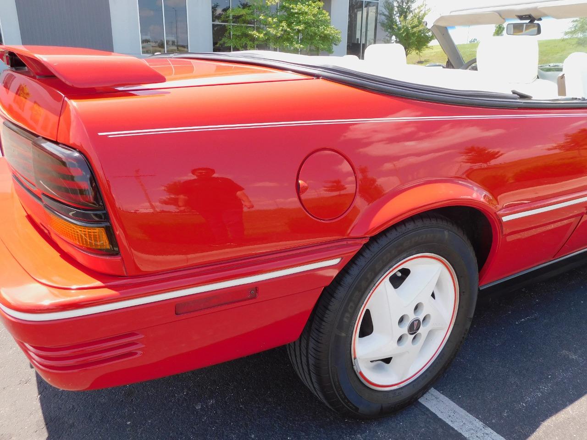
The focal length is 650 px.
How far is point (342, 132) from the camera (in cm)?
156.6
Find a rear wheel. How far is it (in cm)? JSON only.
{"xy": [390, 318], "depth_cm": 177.9}
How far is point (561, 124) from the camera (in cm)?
200.2
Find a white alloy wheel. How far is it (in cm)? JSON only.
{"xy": [405, 321], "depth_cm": 182.9}
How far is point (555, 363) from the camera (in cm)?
216.2
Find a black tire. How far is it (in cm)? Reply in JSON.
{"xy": [347, 302], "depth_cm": 165.2}
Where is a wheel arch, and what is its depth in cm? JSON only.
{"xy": [443, 203], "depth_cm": 172.2}
